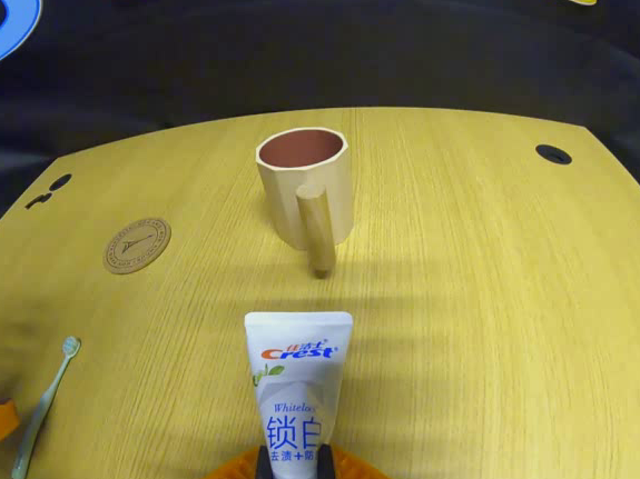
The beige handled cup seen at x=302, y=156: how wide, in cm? Approximately 7.2 centimetres.
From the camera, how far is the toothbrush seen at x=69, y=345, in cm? Approximately 31.9 centimetres.
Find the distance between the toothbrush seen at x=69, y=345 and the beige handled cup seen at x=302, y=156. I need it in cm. Approximately 31.9 centimetres.
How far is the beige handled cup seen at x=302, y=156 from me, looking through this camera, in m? Approximately 0.314 metres.
